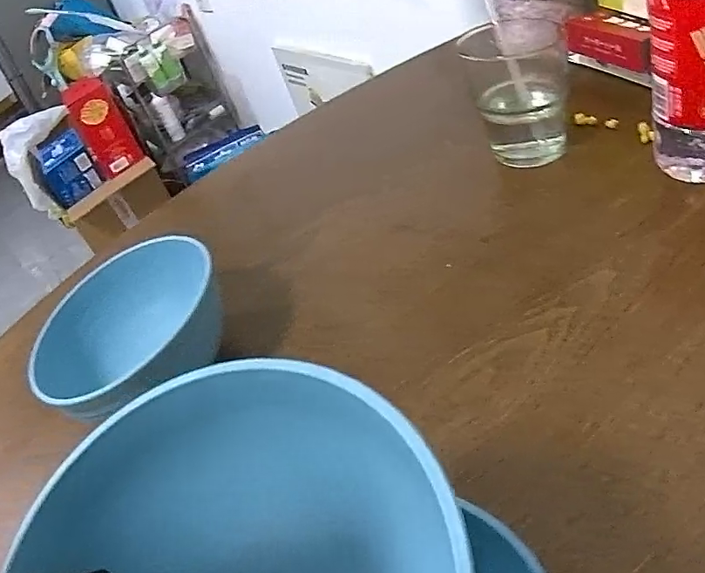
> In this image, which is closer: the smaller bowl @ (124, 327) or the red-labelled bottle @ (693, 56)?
red-labelled bottle
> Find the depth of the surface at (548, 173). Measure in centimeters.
49.5
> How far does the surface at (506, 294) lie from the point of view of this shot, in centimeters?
40.8
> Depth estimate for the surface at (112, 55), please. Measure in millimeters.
1863
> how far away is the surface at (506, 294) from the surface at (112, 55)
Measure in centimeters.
185.5
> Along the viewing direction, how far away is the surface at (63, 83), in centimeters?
239.9
